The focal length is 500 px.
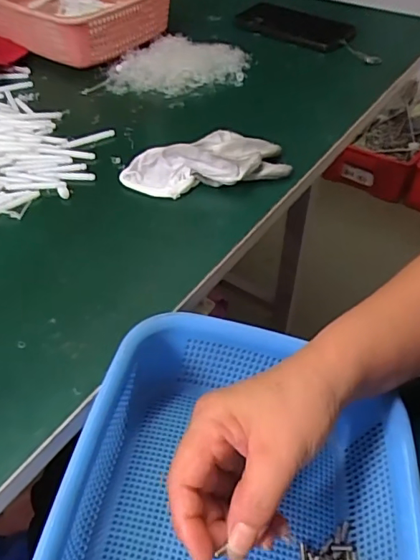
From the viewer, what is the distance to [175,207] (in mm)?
470

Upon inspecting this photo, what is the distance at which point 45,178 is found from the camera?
0.49 metres

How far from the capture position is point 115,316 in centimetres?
37.5

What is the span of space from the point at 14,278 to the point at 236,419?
0.24 metres

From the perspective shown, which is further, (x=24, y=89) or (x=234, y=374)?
(x=24, y=89)

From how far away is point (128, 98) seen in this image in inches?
23.44

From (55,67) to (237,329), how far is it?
18.16 inches

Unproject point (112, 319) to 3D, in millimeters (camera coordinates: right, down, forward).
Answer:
(-73, 30, 374)

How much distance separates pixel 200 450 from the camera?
27.0 centimetres

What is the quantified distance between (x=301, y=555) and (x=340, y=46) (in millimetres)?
589

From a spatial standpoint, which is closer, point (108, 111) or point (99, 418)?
point (99, 418)

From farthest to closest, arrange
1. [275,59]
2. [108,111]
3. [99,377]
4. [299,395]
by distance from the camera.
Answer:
[275,59] → [108,111] → [99,377] → [299,395]

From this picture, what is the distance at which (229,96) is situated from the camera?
0.60 m

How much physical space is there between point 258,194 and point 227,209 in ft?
0.10

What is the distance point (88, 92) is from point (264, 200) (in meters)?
0.28

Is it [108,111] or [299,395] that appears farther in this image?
[108,111]

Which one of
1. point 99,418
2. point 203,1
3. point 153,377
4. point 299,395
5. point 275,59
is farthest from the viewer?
point 203,1

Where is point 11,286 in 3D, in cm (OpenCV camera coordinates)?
(-16.3, 0.5, 40.5)

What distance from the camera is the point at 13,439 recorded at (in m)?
0.31

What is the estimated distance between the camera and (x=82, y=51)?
616mm

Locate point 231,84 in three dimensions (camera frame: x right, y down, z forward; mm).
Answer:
(25, -232, 608)

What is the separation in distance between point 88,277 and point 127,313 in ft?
0.18

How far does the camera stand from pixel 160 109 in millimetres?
584
